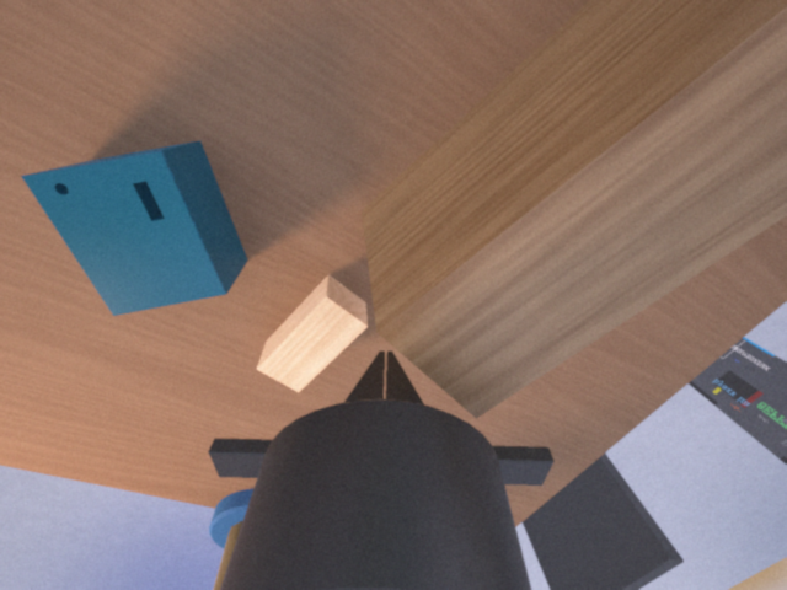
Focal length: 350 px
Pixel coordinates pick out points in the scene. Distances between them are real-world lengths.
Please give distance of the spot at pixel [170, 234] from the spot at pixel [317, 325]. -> 3.9 inches
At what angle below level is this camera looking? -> 61°
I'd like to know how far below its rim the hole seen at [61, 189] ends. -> 0.2 inches
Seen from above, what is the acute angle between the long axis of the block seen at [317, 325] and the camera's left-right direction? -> 46°
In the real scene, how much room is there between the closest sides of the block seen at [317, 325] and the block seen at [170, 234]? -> 1.9 inches
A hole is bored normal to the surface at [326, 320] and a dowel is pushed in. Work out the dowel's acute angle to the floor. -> 90°
